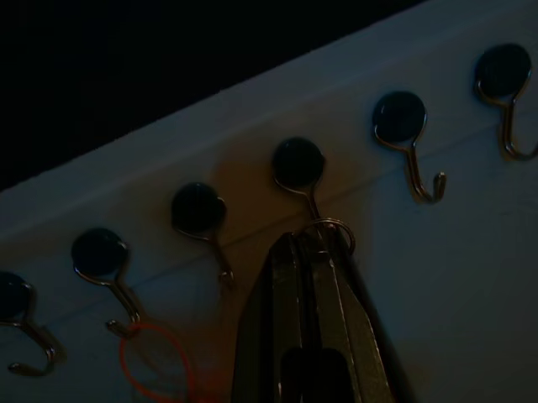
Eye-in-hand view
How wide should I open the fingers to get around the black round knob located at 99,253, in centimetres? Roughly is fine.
~2 centimetres.
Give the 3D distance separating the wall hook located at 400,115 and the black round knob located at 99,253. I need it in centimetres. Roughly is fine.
~11 centimetres.
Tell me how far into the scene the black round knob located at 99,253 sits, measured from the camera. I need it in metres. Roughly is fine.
~0.11 metres.
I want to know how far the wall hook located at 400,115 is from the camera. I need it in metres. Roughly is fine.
~0.12 metres.
